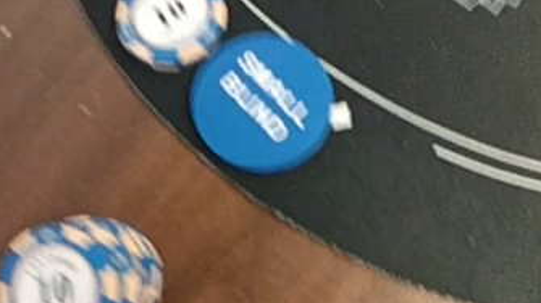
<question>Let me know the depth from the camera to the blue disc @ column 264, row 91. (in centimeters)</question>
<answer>18.4</answer>
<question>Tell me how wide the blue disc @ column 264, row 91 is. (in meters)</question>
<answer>0.049</answer>
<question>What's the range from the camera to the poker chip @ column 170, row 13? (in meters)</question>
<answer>0.191</answer>
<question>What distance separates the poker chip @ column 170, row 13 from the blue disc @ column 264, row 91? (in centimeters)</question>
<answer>4.6</answer>
